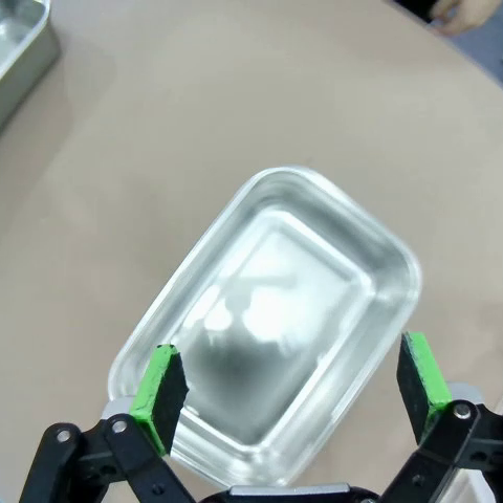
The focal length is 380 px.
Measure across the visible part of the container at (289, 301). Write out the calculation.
Physical size ≈ 12.9 cm
Edge pixels: (179, 268), (356, 394)
Apparent size = √((356 − 179)² + (394 − 268)²) = 217 px
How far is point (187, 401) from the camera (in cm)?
25.6
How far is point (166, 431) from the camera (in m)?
0.105
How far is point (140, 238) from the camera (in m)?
0.262
